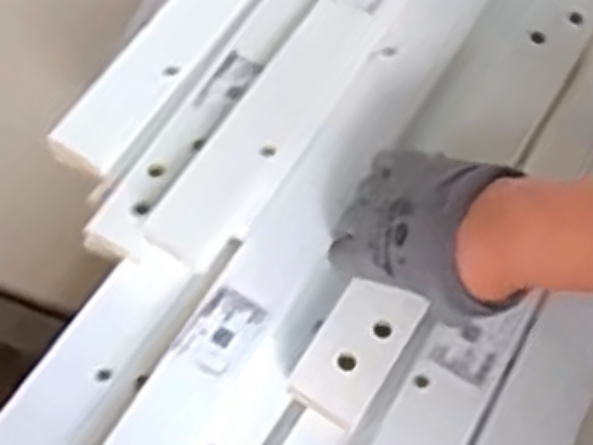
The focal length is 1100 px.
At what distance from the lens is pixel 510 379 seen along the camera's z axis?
0.666 m

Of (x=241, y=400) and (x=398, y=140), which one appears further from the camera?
(x=398, y=140)

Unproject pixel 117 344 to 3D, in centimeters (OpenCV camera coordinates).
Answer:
(-11.6, 7.9, 72.0)

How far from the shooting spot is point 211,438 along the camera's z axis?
672 mm

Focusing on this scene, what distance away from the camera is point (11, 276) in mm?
888

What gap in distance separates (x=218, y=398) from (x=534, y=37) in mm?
346

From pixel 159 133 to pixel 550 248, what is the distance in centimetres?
33.2

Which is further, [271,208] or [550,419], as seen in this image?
[271,208]

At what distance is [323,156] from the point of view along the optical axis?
75.4 cm

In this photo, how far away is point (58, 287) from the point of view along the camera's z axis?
881mm

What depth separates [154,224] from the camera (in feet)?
2.401

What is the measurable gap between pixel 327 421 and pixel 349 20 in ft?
0.956

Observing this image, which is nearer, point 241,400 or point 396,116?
point 241,400

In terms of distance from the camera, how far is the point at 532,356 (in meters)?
0.670

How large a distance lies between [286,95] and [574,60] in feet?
0.702

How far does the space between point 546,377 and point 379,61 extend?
0.252m

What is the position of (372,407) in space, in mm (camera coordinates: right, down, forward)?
(45, 111, 673)

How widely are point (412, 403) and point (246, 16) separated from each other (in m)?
0.316

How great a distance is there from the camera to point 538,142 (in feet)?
2.626

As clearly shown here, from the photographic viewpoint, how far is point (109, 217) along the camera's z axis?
744mm

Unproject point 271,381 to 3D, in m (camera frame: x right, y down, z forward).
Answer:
(-0.016, 0.098, 0.690)
